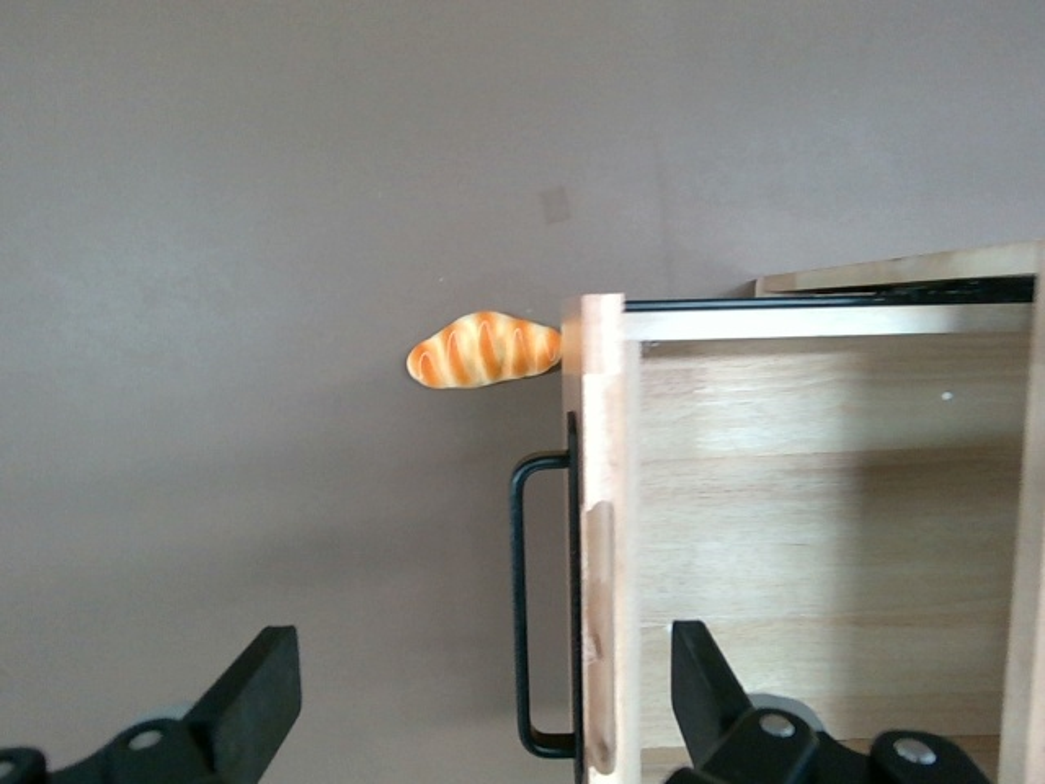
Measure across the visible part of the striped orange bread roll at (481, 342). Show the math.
Actual size ≈ 6.1 cm
Endpoints: (475, 312), (489, 383)
Apparent size = √((489 - 475)² + (383 - 312)²) = 72 px
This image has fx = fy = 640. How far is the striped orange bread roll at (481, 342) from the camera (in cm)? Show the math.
Distance from the camera = focal length · actual size / apparent size = 640 · 6.1 / 72 = 54.2 cm
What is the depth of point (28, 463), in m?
0.577
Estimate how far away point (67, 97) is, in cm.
53.5
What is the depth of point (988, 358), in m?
0.365
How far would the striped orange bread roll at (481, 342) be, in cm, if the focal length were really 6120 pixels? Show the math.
Distance from the camera = focal length · actual size / apparent size = 6120 · 6.1 / 72 = 518.5 cm
